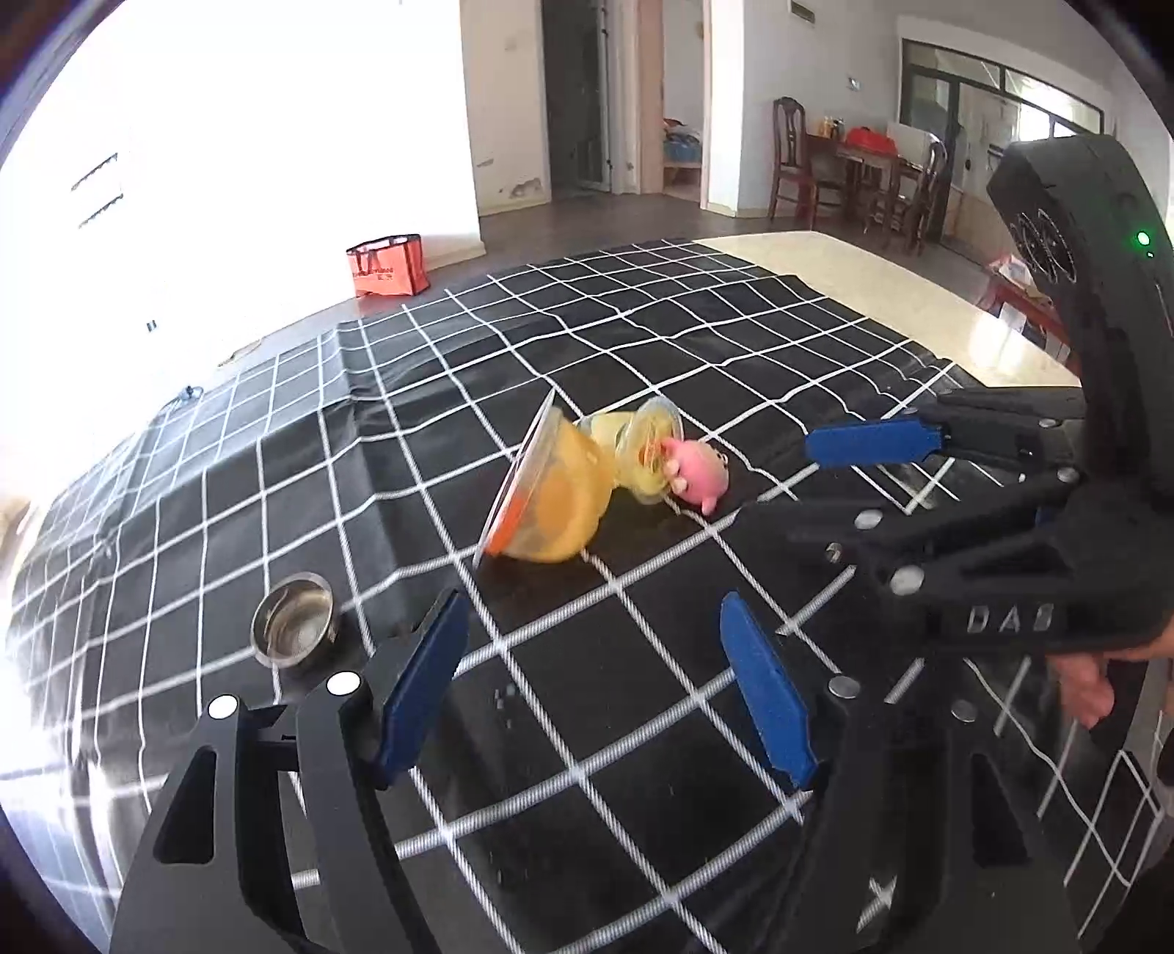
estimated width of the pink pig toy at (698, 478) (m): 0.032
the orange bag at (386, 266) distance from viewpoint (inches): 60.2
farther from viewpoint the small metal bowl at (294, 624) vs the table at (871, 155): table
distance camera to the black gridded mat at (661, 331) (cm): 32.3
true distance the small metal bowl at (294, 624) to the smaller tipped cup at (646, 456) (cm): 16.8
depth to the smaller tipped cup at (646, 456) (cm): 19.0
